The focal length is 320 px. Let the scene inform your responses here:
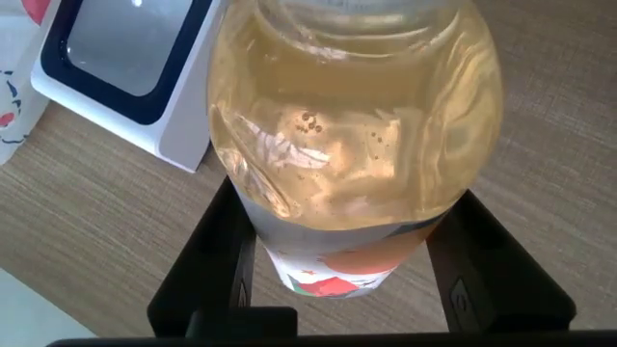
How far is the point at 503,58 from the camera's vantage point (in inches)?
7.61

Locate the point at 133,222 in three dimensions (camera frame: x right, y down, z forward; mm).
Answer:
(-117, 33, 211)

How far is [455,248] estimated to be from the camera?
0.282 ft

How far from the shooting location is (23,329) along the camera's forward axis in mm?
211

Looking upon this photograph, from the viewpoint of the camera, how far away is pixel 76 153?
0.225 m

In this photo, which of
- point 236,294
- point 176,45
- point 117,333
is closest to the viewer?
point 236,294

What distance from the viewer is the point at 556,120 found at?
0.183 m

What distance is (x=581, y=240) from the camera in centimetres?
17.1

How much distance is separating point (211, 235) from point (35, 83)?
16.1 cm

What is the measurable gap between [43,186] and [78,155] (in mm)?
34

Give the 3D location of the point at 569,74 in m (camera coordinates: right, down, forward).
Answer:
(0.154, -0.059, 0.186)

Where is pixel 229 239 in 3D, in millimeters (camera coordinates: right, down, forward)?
(-21, 17, 83)

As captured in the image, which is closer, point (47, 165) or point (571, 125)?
point (571, 125)

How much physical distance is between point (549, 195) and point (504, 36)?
0.100 meters

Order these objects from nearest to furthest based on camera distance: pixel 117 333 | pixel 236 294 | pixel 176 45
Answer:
pixel 236 294, pixel 176 45, pixel 117 333

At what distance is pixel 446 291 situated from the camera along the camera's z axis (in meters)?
0.092

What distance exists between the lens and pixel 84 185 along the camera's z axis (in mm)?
221

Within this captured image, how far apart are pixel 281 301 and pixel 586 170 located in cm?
19.0

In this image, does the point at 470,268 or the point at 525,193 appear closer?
the point at 470,268

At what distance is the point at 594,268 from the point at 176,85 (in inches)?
9.29

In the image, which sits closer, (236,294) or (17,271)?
(236,294)

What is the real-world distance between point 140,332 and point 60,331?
0.058 m

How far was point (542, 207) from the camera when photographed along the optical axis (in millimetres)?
177
